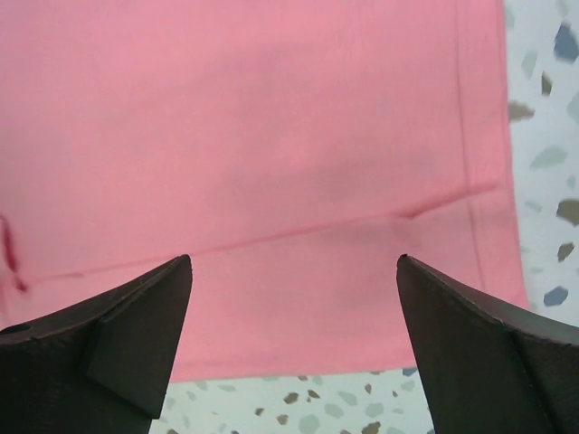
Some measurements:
How much reach is still needed along the approach axis to get level with the pink cloth near (296, 144) in inches? A rough figure will do. Use a full sentence.
The axial distance from the jaws to the pink cloth near (296, 144) is 4 inches.
Does the direction the gripper faces take it within 2 inches of the pink cloth near (296, 144)?
yes
